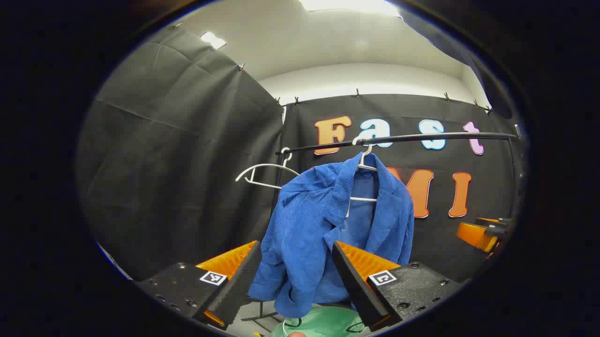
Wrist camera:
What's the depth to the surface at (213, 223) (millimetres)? approximately 631 millimetres
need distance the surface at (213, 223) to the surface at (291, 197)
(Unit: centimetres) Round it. approximately 57 centimetres
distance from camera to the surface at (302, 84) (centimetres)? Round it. approximately 189 centimetres
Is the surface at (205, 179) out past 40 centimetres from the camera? yes
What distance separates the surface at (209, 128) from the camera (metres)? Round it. approximately 0.62 metres
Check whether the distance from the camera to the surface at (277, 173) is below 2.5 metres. yes
